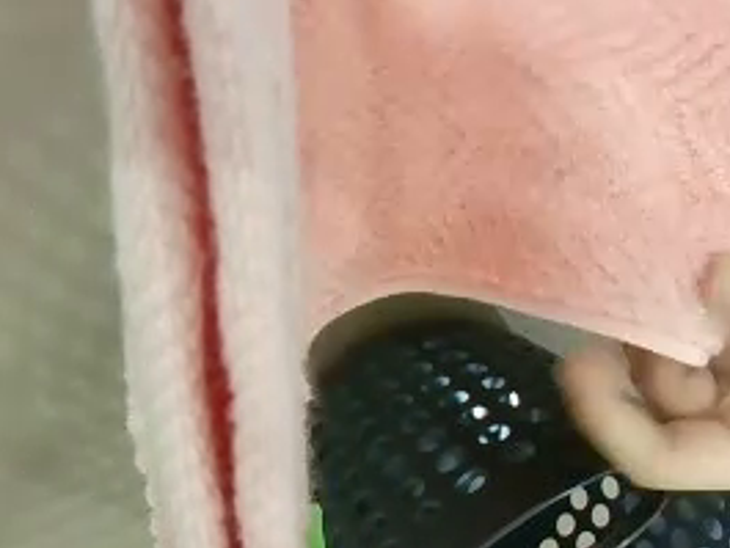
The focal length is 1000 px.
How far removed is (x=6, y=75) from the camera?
43.4 cm

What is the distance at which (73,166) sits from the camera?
46.1cm

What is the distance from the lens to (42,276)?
475 mm

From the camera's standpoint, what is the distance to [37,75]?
0.44 m

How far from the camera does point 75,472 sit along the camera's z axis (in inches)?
20.43

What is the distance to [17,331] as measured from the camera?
0.48 metres

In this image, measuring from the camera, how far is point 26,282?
0.47 metres

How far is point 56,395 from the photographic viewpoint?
1.639 feet

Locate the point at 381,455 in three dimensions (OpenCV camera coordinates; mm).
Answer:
(9, 84, 457)

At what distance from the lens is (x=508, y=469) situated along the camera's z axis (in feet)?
1.29
